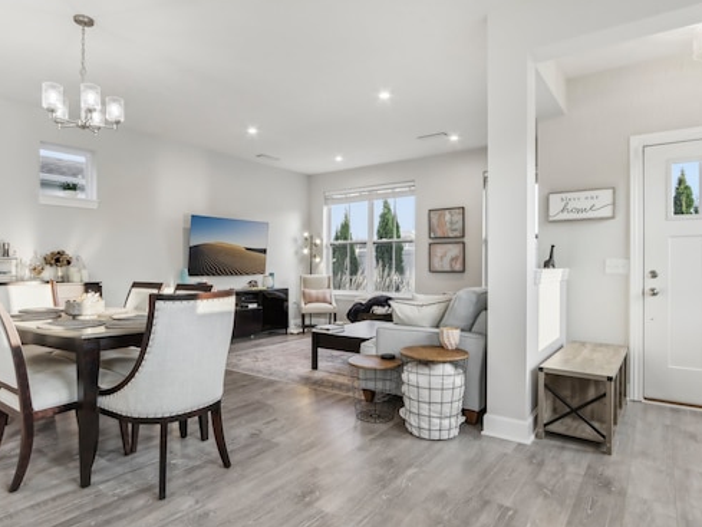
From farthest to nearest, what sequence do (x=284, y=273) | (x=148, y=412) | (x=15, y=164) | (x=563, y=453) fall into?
1. (x=284, y=273)
2. (x=15, y=164)
3. (x=563, y=453)
4. (x=148, y=412)

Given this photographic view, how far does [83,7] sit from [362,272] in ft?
18.3

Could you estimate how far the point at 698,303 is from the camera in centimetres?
351

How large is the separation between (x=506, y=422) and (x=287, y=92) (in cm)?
338

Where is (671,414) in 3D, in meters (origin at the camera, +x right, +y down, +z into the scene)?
(2.35, 1.11, 3.40)

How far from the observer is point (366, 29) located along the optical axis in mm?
3125

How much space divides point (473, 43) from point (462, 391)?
2503mm

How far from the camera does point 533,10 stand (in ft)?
9.09

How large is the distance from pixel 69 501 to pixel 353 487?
1325mm

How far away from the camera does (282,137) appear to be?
574 centimetres

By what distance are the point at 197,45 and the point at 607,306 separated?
12.8 feet

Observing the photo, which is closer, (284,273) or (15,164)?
(15,164)

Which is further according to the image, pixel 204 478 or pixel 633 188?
pixel 633 188

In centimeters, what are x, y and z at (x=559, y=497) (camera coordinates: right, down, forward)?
(97, 110, 215)

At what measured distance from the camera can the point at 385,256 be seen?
749 cm

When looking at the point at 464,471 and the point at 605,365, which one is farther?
the point at 605,365

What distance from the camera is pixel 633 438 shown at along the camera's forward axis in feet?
9.57

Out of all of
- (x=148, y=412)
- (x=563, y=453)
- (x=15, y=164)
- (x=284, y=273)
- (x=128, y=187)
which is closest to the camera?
(x=148, y=412)

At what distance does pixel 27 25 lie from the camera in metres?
2.92

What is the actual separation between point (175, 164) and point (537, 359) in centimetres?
498

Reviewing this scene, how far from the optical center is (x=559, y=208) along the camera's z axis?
403cm

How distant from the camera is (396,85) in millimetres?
4140

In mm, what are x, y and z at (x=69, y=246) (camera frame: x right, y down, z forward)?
(-3097, -190, 4775)
